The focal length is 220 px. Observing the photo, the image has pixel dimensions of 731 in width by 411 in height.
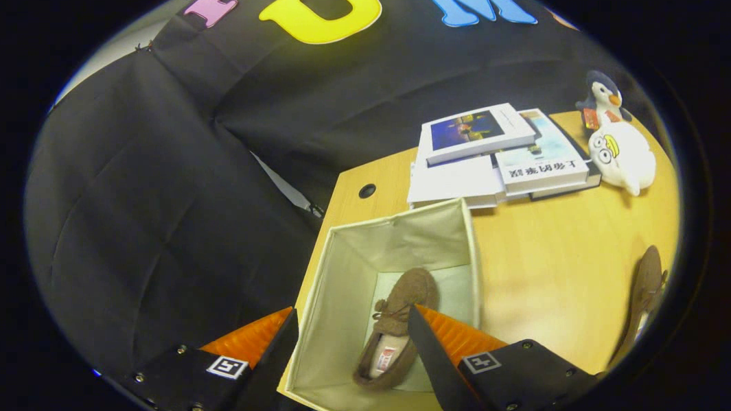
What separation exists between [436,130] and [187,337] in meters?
0.991

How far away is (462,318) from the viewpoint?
0.281m

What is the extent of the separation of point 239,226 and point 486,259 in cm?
77.5

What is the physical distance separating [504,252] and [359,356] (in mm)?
313

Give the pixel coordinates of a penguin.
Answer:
(601,101)

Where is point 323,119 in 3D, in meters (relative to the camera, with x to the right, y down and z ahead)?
(-0.134, -0.331, 0.689)

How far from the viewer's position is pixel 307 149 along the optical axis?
795mm

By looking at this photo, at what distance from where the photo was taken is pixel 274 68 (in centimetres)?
54.0

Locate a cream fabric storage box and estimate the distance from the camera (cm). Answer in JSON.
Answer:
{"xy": [347, 290], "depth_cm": 31.2}

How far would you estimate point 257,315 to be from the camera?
2.274 ft

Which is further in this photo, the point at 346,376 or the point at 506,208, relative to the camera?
the point at 506,208

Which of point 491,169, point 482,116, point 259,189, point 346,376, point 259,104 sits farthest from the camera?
point 259,189

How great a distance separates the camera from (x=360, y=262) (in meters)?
0.354

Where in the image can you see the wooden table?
(552,263)

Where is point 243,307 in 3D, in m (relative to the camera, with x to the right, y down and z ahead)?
(-0.446, 0.422, 0.655)

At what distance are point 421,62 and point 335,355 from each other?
775 mm

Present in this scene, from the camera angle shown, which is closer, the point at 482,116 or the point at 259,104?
the point at 482,116

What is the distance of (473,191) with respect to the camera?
342 millimetres

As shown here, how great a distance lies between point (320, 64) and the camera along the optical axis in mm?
534

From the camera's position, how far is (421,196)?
400 millimetres
